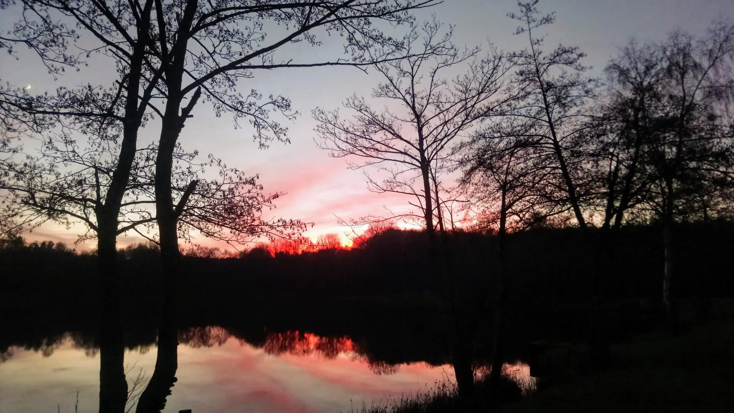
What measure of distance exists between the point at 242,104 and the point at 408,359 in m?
17.8

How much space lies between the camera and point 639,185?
10406 mm

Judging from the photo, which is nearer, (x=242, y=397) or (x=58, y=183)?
(x=58, y=183)

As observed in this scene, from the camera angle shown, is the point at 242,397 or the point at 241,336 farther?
the point at 241,336

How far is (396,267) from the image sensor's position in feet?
159

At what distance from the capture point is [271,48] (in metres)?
6.38

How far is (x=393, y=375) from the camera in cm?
1914

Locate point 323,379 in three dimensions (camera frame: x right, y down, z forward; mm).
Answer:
(-1758, 6986, 19500)

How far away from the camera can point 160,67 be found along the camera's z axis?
6305 millimetres

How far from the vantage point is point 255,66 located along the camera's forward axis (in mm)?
6461

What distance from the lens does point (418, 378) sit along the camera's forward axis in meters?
18.0

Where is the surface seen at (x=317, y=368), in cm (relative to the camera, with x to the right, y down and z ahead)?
(-223, 735, 2186)

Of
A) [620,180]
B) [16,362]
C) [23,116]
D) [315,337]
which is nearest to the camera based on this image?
[23,116]

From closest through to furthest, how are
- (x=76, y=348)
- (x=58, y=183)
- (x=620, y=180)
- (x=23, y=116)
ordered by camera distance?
1. (x=23, y=116)
2. (x=58, y=183)
3. (x=620, y=180)
4. (x=76, y=348)

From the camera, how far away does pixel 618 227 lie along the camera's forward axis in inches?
419

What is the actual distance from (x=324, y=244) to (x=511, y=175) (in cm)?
567

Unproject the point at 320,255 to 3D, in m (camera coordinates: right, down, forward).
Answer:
(-5.08, 5.31, 52.22)

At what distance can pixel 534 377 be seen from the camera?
13.3m

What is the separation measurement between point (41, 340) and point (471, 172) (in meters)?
26.2

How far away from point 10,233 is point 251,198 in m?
2.88

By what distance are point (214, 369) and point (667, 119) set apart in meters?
19.5

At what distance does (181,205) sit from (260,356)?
20.8 meters

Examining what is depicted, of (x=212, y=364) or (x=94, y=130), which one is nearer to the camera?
(x=94, y=130)
